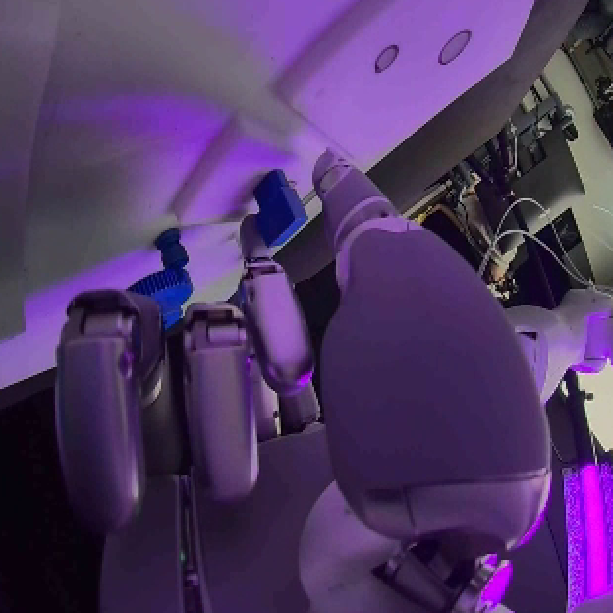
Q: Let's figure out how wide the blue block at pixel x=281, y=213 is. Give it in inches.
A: 0.9 inches
